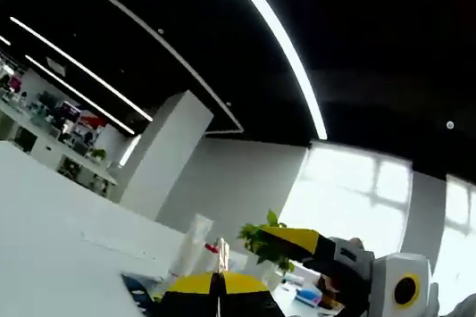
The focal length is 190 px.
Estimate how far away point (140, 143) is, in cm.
293.6
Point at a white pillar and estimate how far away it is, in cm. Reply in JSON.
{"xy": [154, 167], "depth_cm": 282.9}
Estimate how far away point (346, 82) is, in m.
1.473
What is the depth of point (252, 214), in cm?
271.6
